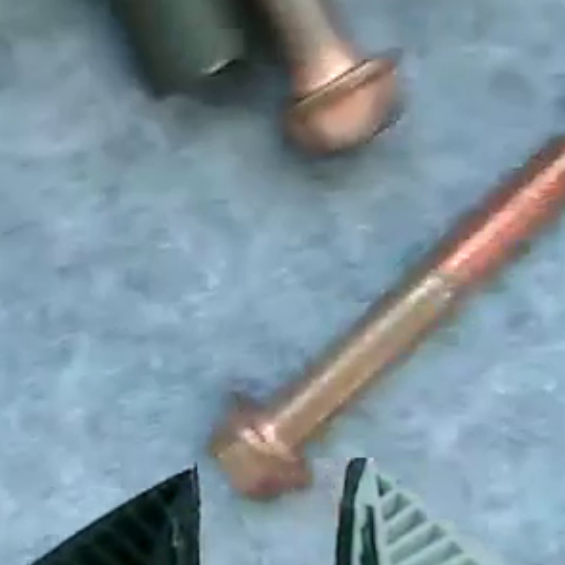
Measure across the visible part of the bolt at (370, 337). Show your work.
Physical size ≈ 7.7 cm
Edge pixels: (231, 484), (563, 136)
Apparent size = √((563 − 231)² + (484 − 136)²) = 481 px
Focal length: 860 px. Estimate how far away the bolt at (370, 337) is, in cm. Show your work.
Depth = focal length × physical size ÷ apparent size = 860 × 7.7 ÷ 481 = 13.8 cm
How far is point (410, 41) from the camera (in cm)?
12.9
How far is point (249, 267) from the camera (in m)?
0.140
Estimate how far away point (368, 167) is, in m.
0.134
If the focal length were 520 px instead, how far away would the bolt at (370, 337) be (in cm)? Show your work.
Depth = focal length × physical size ÷ apparent size = 520 × 7.7 ÷ 481 = 8.3 cm
